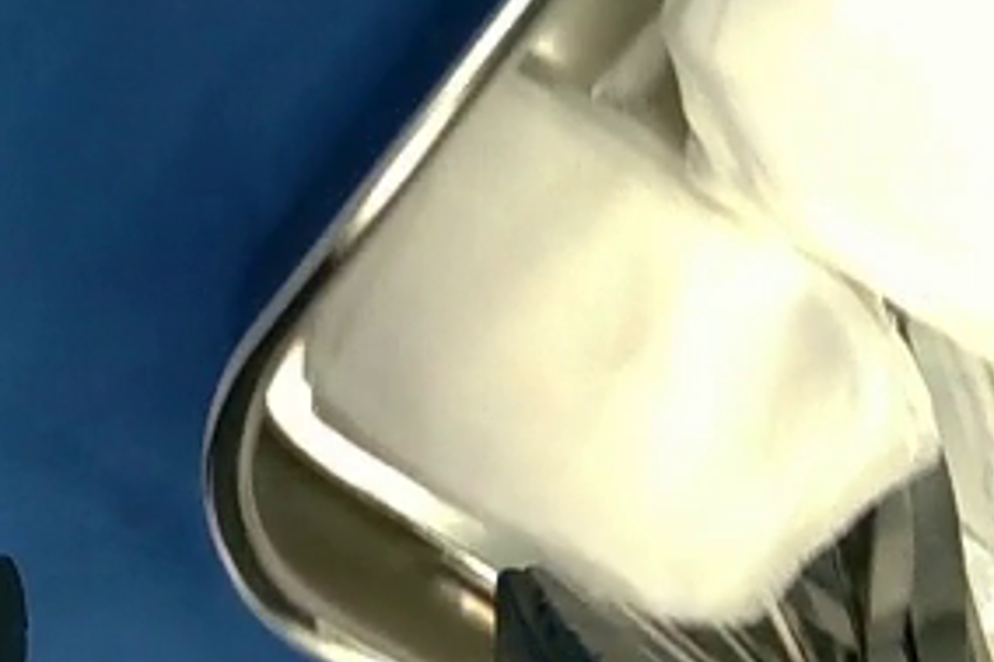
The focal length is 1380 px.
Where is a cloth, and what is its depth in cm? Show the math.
Location: (607, 366)
Endpoints: (511, 535), (744, 224)
Size in the image = √((744 - 511)² + (535 - 224)²) = 389 px
Actual size ≈ 4.9 cm
Depth = focal length × actual size / size in the image = 1380 × 4.9 / 389 = 17.4 cm
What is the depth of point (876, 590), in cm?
22.9
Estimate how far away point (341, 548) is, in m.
0.210
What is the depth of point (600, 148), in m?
0.169
